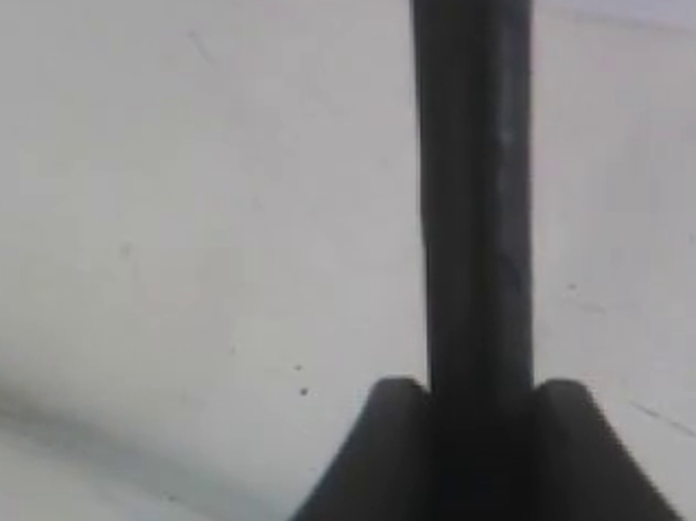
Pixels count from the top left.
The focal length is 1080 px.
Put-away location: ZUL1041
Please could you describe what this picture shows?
A long, dark, upright bar-like shape stands between two black gripper fingers, in front of a pale surface with a few marks on it.

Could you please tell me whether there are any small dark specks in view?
Yes, there are a few.

Say the depth of the surface at (335, 320). Give it in millimetres. Format: JSON
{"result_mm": 153}

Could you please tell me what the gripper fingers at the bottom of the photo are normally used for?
They are normally used for grasping and holding objects.

how about the surface at (18, 274), is it farther than 310 mm from the camera
Format: JSON
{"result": false}

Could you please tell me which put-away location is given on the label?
ZUL1041

Tell me the distance from the viewpoint to the point at (465, 88). Give it in millimetres. Format: JSON
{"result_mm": 92}

